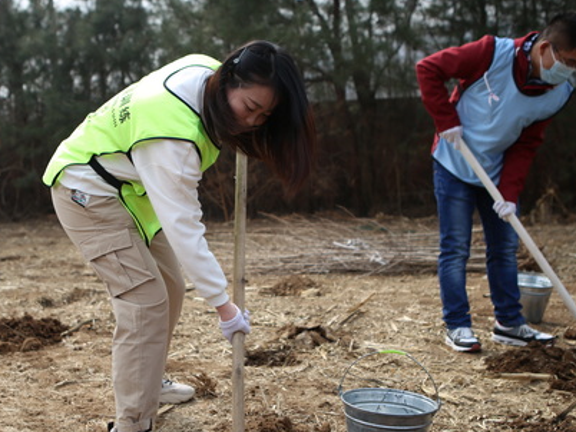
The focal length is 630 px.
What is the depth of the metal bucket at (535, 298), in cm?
422.7
